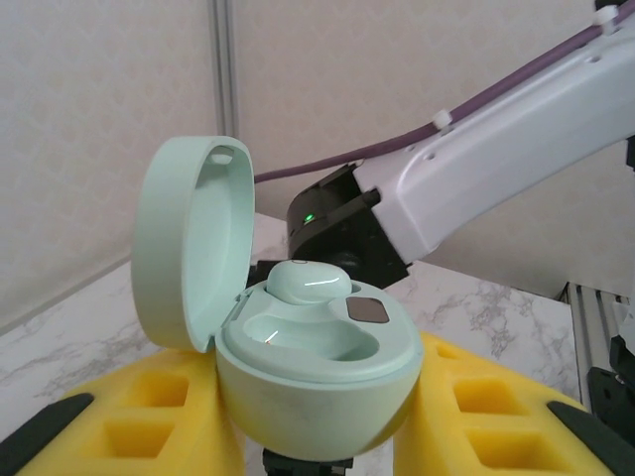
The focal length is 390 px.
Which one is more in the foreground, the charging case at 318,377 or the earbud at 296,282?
That would be the charging case.
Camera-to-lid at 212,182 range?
It's about 9.8 cm away.
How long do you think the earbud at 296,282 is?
2.2 cm end to end.
